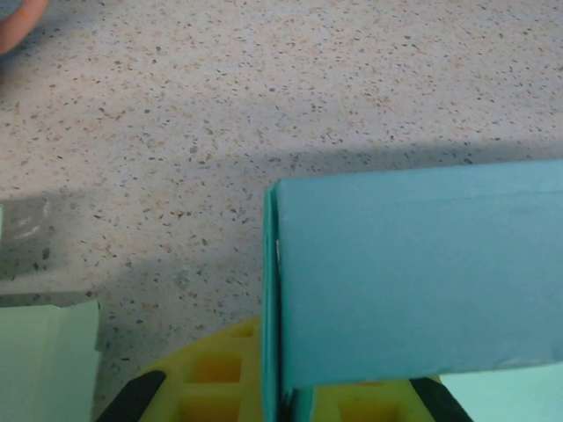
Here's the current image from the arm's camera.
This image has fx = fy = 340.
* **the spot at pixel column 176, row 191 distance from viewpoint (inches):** 6.8
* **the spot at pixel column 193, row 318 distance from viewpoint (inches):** 5.8
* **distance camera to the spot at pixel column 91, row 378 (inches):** 5.3
